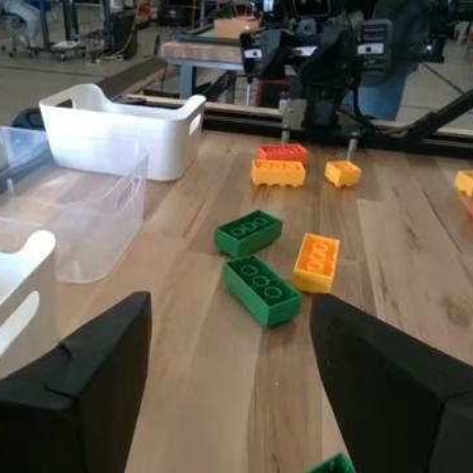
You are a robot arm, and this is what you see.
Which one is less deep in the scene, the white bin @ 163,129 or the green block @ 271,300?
the green block
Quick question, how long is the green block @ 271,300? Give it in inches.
2.7 in
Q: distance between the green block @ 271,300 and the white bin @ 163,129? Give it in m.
0.271 m
